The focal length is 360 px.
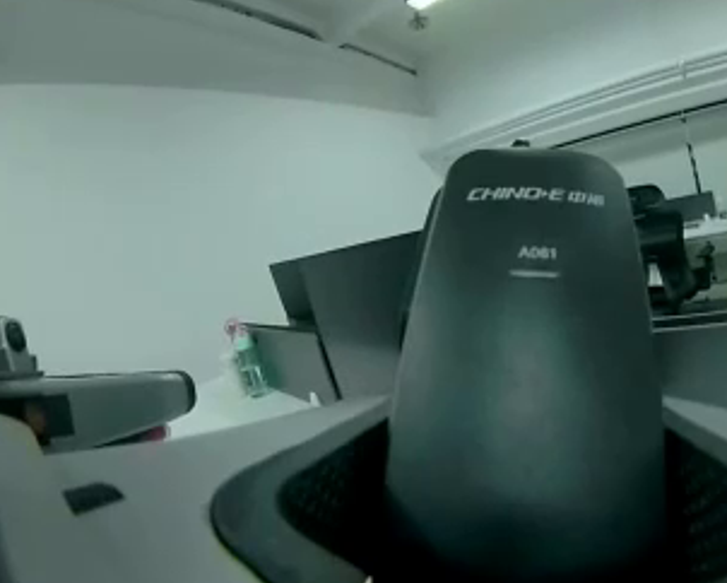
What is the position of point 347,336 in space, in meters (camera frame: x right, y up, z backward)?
(-0.031, -0.084, -0.732)

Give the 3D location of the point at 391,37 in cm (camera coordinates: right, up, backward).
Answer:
(11.8, 292.7, -373.1)

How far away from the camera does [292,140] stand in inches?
125.08

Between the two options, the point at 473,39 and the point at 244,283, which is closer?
the point at 244,283

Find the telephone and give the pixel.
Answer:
(530, 343)

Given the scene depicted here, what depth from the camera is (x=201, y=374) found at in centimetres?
263.1

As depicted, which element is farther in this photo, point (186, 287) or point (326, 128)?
point (326, 128)

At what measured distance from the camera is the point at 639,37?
81.52 inches

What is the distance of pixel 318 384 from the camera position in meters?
1.185

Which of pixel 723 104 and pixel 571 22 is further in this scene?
pixel 571 22

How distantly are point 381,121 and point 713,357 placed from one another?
3.961 metres

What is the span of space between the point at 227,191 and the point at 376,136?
5.544 feet

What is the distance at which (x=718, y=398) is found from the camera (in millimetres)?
337

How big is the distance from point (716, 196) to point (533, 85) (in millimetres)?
2197

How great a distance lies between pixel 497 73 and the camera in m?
3.338

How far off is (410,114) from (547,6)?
2.001 metres

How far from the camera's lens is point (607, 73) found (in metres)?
2.425

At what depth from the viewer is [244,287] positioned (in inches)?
112.94
